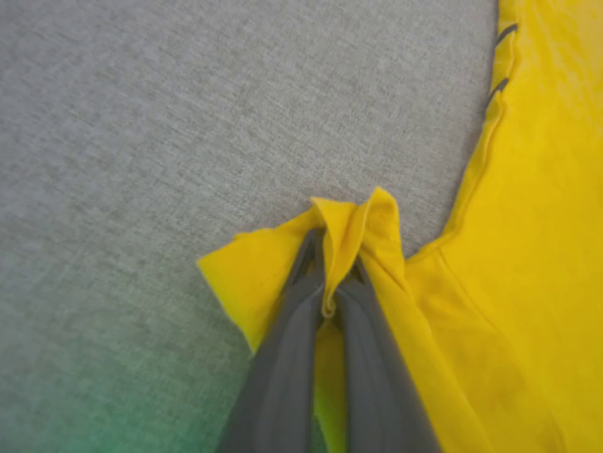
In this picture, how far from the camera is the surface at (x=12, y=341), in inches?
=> 2.9
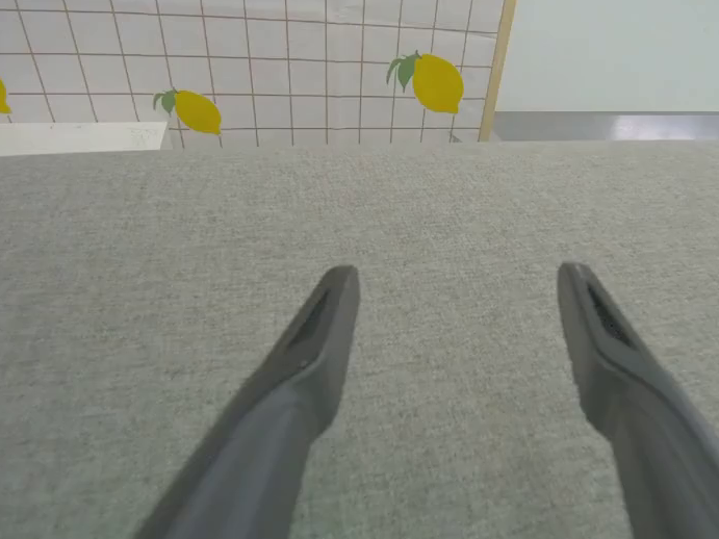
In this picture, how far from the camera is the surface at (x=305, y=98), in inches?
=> 29.3
